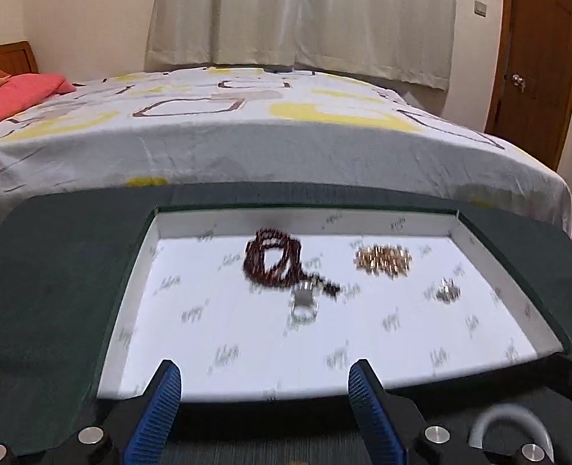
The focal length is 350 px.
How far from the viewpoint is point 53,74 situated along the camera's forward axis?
1.18 meters

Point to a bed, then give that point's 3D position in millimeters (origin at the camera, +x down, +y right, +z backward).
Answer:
(210,144), at (-135, -112, -503)

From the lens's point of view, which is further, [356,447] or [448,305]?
[448,305]

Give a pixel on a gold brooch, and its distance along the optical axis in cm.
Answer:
(383, 259), 30.5 cm

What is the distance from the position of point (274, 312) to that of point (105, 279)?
0.15 meters

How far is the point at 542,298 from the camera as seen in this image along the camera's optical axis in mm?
289

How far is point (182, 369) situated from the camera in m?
0.20

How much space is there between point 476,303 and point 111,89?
130.8 cm

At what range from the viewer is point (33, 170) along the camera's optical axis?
1.595ft

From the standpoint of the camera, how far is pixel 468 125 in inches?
75.39

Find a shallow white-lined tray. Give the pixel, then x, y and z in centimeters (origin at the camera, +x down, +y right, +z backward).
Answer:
(176,307), at (5.4, -8.1, -24.3)

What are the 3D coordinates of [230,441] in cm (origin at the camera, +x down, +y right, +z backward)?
(10.9, -2.9, -15.7)

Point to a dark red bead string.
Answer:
(271, 259)

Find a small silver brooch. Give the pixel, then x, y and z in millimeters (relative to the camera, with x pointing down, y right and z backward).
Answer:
[448, 291], at (48, 145, -281)

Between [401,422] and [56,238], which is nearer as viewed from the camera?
[401,422]

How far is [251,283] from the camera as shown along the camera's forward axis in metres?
0.27

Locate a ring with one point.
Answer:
[303, 307]

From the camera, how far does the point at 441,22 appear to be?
5.043 feet

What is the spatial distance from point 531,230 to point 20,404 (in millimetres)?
658

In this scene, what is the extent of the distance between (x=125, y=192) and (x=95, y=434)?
17.77 inches

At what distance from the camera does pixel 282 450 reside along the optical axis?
15.5 centimetres

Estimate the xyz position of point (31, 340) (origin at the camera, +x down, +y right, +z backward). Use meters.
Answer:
(0.074, -0.189, -0.196)
